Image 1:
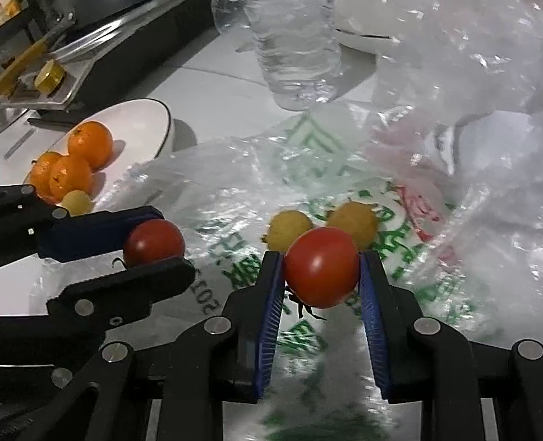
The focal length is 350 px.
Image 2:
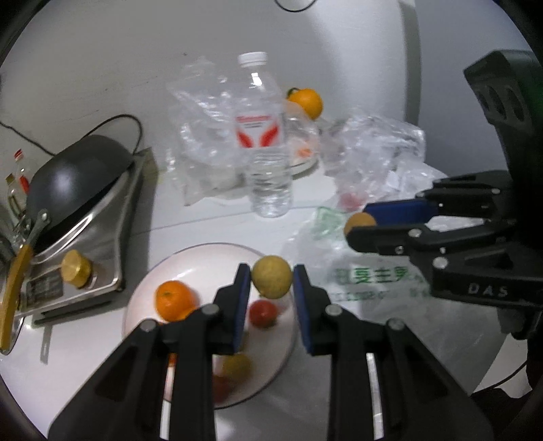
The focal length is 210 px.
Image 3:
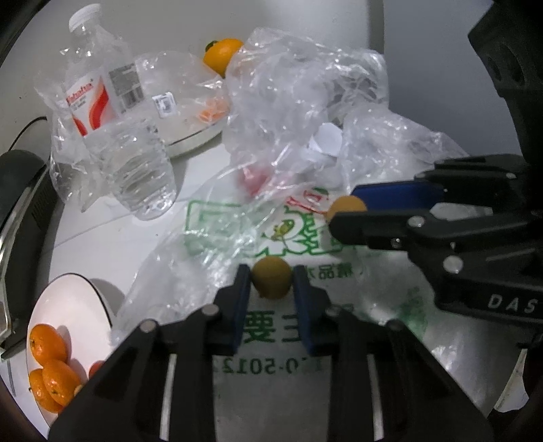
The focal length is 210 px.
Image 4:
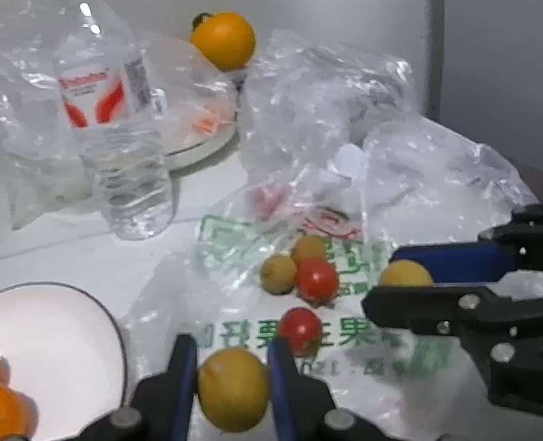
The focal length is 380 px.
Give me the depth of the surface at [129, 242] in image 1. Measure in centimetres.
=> About 14 cm.
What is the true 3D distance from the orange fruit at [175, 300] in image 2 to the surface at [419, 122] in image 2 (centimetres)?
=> Somewhere around 73 cm.
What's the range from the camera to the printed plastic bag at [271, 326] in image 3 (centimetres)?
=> Looks like 12 cm.
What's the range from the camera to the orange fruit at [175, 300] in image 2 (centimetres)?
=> Around 16 cm.
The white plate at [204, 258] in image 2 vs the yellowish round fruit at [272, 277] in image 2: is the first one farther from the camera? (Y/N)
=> Y
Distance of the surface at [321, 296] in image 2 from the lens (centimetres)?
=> It's about 9 cm away.
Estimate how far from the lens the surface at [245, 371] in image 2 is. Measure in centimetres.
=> The camera is 13 cm from the surface at [245, 371] in image 2.
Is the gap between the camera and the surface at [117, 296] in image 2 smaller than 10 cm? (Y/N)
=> N
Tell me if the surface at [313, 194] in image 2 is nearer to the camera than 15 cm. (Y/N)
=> N
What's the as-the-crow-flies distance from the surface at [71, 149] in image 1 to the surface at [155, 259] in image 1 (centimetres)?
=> Around 20 cm.
